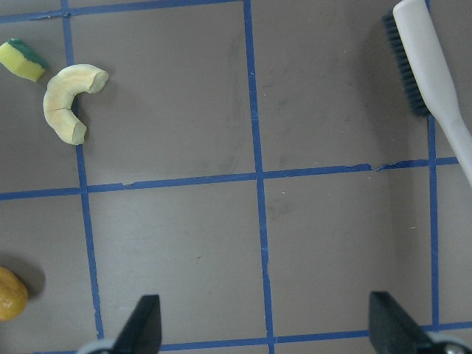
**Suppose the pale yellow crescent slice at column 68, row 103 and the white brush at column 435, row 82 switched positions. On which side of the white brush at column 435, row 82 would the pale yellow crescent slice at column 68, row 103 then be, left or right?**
right

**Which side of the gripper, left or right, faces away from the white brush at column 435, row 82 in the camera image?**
left

